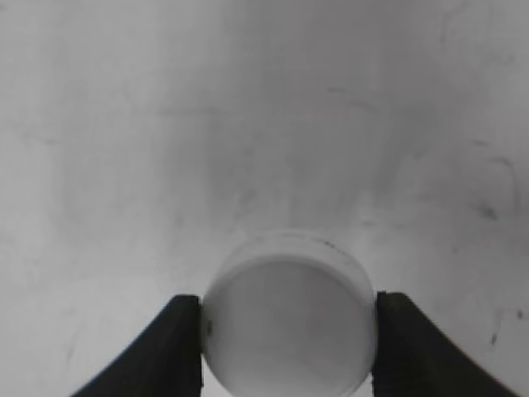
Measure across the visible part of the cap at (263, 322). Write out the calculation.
Physical span ~ 3.6 cm
Edge pixels: (202, 322), (375, 322)
Apparent span = 375 - 202 = 173 px
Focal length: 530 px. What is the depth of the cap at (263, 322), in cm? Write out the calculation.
Distance = focal length * physical span / apparent span = 530 * 3.6 / 173 = 11.0 cm
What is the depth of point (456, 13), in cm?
14.0
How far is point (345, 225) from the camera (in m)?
0.153
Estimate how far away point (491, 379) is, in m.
0.084
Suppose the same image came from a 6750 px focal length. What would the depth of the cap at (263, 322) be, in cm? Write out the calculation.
Distance = focal length * physical span / apparent span = 6750 * 3.6 / 173 = 140.5 cm
